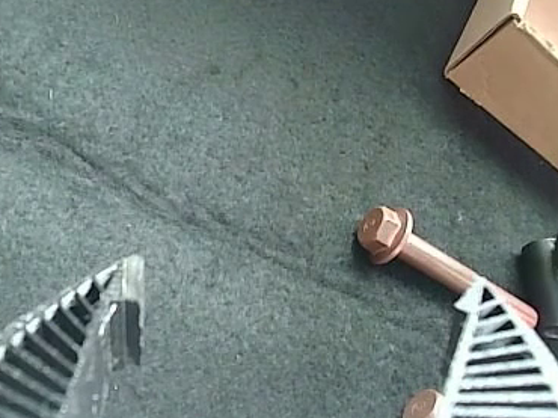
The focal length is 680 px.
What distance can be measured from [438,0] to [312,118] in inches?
4.66

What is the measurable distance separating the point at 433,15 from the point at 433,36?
0.01 meters

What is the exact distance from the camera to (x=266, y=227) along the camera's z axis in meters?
0.25

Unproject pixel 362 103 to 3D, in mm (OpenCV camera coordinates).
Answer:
(36, -45, 298)

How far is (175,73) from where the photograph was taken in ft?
0.83

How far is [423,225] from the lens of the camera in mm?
286

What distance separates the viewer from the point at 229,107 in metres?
0.26

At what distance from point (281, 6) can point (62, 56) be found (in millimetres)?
106

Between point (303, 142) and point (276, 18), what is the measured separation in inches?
2.34

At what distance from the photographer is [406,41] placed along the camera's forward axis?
0.33m

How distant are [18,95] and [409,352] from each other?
0.16m

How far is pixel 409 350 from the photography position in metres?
0.26

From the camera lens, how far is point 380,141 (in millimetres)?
294

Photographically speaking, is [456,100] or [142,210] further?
[456,100]

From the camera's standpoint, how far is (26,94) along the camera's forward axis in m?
0.22

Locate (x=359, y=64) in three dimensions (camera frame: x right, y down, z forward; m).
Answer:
(0.035, -0.064, 0.306)

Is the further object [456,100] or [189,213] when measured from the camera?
[456,100]

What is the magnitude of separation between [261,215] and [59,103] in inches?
3.21

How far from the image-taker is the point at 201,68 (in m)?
0.26

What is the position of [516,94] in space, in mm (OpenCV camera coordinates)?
(104, -51, 317)
